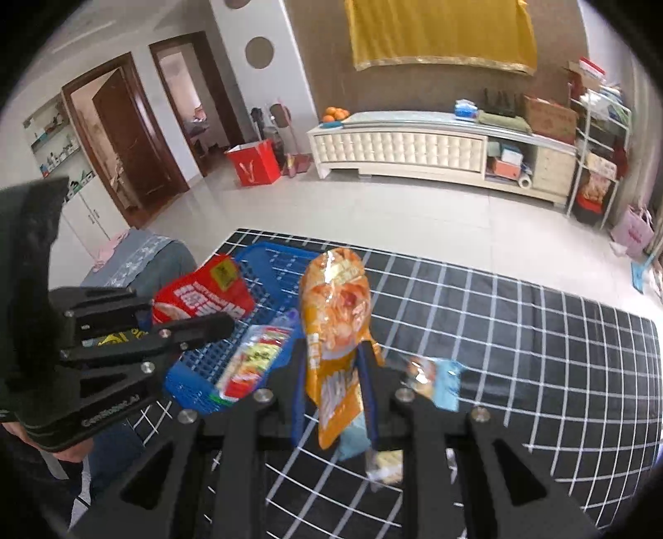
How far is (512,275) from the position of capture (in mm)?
857

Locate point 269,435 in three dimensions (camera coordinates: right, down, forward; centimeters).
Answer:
(-1.7, 4.2, 6.0)

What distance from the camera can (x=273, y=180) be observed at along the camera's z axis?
1.858 m

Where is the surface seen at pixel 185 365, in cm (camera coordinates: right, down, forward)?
(-20.9, 11.7, 30.5)

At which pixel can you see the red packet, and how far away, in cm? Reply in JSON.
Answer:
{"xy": [203, 292], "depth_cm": 12.9}

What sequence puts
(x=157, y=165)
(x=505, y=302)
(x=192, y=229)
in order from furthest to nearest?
(x=157, y=165), (x=192, y=229), (x=505, y=302)

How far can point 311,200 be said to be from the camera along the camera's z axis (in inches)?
60.37

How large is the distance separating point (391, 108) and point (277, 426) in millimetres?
1833

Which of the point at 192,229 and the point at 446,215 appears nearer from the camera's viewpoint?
the point at 446,215

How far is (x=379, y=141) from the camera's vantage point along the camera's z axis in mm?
1309

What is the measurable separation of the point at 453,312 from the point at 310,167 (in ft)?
6.104

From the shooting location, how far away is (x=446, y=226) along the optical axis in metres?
1.117

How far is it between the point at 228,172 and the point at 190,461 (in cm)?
289.3

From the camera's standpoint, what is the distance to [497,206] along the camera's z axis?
113.4cm

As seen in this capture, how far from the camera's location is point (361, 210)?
1.334 m

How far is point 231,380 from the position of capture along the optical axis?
311 mm

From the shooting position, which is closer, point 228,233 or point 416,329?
point 416,329

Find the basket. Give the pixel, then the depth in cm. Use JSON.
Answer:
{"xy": [269, 261], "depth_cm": 38.9}

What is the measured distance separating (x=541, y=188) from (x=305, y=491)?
166.5 centimetres
